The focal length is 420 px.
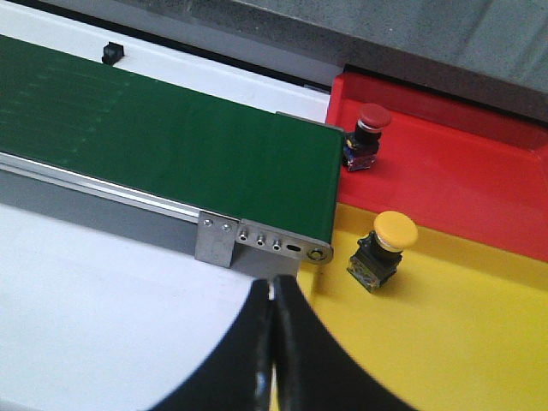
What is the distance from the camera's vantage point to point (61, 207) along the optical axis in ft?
1.316

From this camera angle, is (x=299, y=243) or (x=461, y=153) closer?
(x=299, y=243)

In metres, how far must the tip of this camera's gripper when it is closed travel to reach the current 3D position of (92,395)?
0.250

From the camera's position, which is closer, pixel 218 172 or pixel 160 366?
pixel 160 366

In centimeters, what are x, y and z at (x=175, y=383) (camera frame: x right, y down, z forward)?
(-7.1, 13.9, 31.6)

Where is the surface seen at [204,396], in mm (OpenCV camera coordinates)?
(-10, 30, 64)

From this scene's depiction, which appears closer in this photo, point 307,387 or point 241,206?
point 307,387

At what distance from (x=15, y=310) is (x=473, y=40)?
625 millimetres

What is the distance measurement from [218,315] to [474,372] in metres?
0.224

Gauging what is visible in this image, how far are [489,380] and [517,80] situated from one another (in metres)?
0.372

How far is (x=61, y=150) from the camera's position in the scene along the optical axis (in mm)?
354

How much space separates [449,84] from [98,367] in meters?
0.510

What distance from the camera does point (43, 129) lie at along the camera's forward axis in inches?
14.40

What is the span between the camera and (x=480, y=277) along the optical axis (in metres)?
0.433

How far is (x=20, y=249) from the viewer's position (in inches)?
14.39

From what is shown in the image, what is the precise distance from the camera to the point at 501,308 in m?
0.413

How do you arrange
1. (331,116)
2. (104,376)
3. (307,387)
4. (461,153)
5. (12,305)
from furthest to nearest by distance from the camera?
(461,153) > (331,116) > (12,305) > (104,376) > (307,387)

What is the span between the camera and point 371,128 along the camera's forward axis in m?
0.461

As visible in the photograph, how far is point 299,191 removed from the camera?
1.229 ft

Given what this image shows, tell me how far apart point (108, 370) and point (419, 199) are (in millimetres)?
368

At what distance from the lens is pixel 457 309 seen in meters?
0.404

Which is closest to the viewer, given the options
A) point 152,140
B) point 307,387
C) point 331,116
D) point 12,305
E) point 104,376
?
point 307,387

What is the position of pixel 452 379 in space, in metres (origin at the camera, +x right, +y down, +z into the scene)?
(0.152, 0.154, 0.356)

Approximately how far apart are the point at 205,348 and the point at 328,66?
0.414 m

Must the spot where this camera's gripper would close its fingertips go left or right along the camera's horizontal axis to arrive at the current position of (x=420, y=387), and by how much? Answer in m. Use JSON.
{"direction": "right", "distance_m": 0.119}

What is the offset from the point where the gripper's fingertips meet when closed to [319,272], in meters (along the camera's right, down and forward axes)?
(0.044, 0.042, 0.288)

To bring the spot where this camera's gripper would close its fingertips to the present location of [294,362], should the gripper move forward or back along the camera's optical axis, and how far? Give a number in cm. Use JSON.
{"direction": "back", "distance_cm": 4.3}
